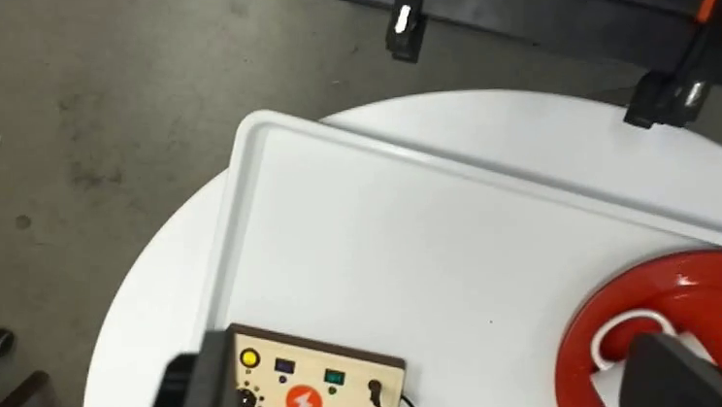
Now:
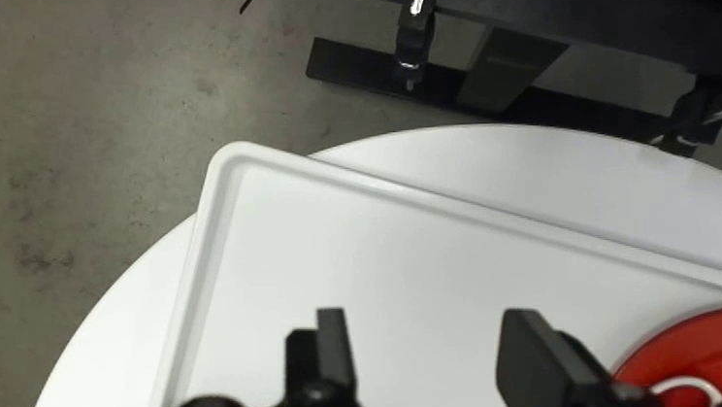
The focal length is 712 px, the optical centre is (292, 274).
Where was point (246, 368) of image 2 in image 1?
[279, 296]
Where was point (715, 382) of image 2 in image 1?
[668, 314]
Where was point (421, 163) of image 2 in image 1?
[424, 126]
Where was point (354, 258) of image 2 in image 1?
[366, 209]
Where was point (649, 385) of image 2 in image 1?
[612, 317]
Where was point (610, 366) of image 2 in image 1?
[583, 300]
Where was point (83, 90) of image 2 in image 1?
[122, 12]
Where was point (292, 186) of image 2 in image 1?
[312, 146]
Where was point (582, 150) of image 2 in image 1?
[565, 113]
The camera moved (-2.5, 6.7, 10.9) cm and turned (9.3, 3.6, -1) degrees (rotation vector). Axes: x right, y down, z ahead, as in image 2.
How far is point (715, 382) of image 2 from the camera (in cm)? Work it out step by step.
Match in image 1: (668, 314)
Lens distortion: small
Without the rotation = (668, 314) rotated by (-9.3, -3.6, 1) degrees = (619, 435)
Disparity in x = 619 − 715 = -96 px
Pixels from centre = 619 − 292 = 327 px
Depth = (focal length × move right − pixels from centre × move ahead) ÷ disparity = (712 × (-2.5) − 327 × 10.9) ÷ (-96) = (-1780 − 3564.3) ÷ (-96) = -5344.3 ÷ (-96) = 55.7 cm
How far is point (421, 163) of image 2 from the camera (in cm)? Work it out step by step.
Match in image 1: (424, 126)
Lens distortion: small
Without the rotation = (424, 126) rotated by (-9.3, -3.6, 1) degrees = (377, 246)
Disparity in y = 246 − 163 = 83 px
Pixels from centre = 246 − 274 = -28 px
Depth = (focal length × move down − pixels from centre × move ahead) ÷ disparity = (712 × 6.7 − (-28) × 10.9) ÷ 83 = (4770.4 − (-305.2)) ÷ 83 = 5075.6 ÷ 83 = 61.2 cm
